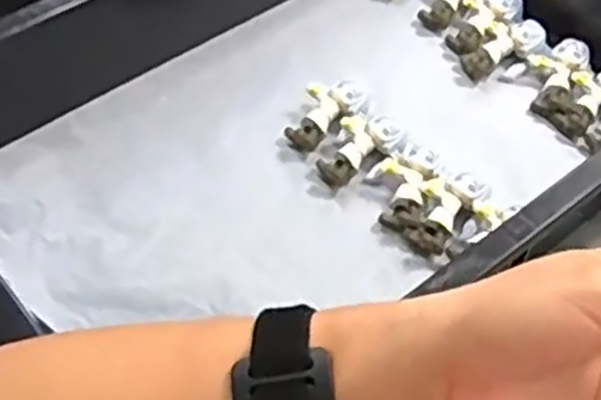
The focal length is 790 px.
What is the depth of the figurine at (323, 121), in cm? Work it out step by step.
Edges: (290, 147), (356, 86)
Actual span ≈ 5.8 cm
Apparent span = √((356 - 290)² + (147 - 86)²) = 90 px
Distance from the camera = focal length · actual span / apparent span = 790 · 5.8 / 90 = 50.9 cm
